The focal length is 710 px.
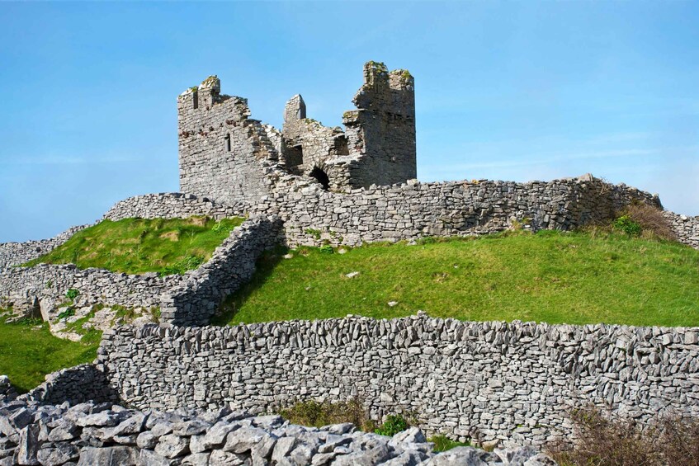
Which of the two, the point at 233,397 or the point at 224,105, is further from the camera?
the point at 224,105

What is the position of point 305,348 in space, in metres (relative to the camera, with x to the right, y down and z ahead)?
(-1.12, 2.95, 18.14)

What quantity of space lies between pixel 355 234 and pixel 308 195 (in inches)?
98.7

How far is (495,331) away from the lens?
1588 centimetres

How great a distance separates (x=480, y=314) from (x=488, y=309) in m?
0.45

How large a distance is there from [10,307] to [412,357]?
817 inches

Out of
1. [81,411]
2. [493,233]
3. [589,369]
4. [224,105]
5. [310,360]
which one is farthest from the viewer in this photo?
[224,105]

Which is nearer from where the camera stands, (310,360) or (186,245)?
(310,360)

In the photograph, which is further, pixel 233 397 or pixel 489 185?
pixel 489 185

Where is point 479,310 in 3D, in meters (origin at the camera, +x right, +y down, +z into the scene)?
(3.58, 2.15, 19.67)

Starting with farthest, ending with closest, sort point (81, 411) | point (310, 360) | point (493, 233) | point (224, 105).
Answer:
point (224, 105)
point (493, 233)
point (310, 360)
point (81, 411)

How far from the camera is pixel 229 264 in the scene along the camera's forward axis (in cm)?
2402

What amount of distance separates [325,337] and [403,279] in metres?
5.16

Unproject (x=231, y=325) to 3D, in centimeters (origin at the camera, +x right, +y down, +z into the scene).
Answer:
(-350, 274, 2106)

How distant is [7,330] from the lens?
89.6 ft

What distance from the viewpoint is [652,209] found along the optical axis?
28875mm

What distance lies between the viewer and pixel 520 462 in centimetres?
858

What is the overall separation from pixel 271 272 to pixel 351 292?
391cm

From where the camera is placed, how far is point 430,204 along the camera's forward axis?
1013 inches

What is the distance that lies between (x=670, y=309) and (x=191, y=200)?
19.2m

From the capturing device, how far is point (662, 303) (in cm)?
1877

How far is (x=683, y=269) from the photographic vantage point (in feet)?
71.8

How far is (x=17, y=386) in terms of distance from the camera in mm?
20234
